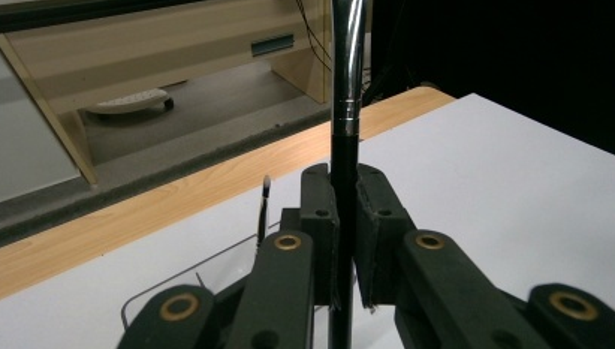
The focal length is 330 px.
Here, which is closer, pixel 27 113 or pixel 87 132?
pixel 27 113

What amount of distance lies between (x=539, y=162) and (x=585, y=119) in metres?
0.783

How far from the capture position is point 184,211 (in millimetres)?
397

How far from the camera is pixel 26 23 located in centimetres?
71.2

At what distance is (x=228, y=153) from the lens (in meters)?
1.477

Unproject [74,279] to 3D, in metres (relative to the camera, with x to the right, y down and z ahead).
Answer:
(-0.223, 0.100, 0.309)

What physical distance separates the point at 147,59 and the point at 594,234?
134.7 cm

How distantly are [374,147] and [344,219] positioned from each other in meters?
0.372

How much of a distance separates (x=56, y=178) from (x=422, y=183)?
1380 millimetres

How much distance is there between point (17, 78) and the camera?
3.287 feet

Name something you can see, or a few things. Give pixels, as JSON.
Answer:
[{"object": "upright brush", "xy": [344, 178]}]

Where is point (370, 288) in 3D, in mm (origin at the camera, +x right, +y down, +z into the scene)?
(16, 28, 81)

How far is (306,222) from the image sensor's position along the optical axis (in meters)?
0.077

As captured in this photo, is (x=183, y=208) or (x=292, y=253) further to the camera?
(x=183, y=208)

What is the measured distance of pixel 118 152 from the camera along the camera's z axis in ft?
4.933

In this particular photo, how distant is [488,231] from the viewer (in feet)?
1.112

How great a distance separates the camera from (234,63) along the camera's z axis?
1.414 metres

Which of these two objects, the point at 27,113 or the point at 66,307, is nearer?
the point at 66,307
